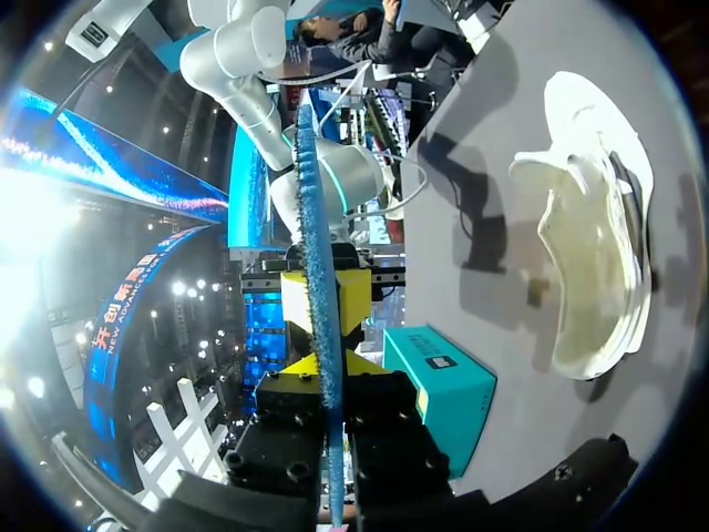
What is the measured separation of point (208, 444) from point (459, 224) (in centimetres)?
657.5

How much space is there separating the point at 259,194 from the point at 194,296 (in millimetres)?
3842

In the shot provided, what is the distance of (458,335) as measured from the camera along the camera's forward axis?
486 millimetres

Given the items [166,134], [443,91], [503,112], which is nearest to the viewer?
[503,112]

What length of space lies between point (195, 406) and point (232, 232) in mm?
4362

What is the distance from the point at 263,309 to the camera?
6.239m

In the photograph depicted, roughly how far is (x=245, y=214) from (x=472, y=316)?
2.393 m

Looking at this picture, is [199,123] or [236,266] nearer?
[199,123]

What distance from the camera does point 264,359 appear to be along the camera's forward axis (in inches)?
244.88

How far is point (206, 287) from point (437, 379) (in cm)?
602.9

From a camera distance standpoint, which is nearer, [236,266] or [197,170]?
[197,170]

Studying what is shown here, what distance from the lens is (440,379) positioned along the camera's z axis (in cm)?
35.1

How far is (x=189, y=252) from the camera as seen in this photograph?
177.85 inches

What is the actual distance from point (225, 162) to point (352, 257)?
6633 millimetres

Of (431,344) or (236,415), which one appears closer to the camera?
(431,344)

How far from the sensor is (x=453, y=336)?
0.508 m

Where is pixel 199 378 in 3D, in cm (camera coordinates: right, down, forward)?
(-367.3, 281.9, 451.6)

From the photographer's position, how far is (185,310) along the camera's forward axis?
4.343 meters

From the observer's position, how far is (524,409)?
22.7 centimetres

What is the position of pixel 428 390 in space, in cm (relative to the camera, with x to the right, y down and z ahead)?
(12.9, 19.9, 32.0)

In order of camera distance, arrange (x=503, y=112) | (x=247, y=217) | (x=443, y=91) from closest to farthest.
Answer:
(x=503, y=112) → (x=443, y=91) → (x=247, y=217)

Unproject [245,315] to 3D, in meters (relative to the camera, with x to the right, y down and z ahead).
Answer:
(-2.927, 1.432, 6.212)

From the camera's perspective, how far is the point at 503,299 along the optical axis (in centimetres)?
32.9
